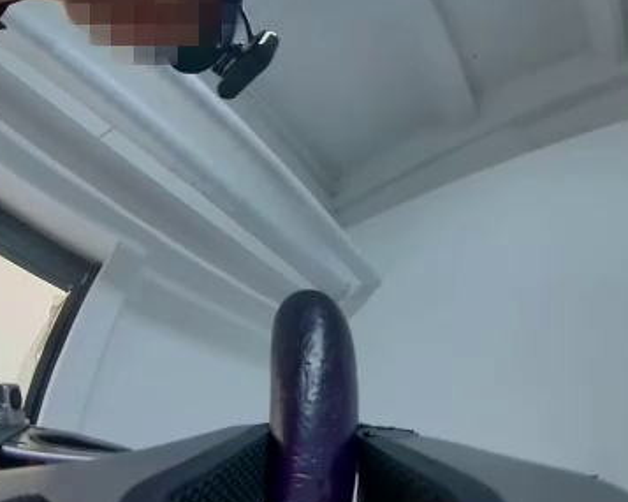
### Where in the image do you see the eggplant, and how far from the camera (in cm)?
(315, 416), 9.1 cm

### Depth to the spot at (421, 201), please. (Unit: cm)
156.2 cm

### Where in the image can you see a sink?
Can't see any sink

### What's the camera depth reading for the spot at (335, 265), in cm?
142.4 cm

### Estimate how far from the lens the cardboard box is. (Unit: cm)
Not in view

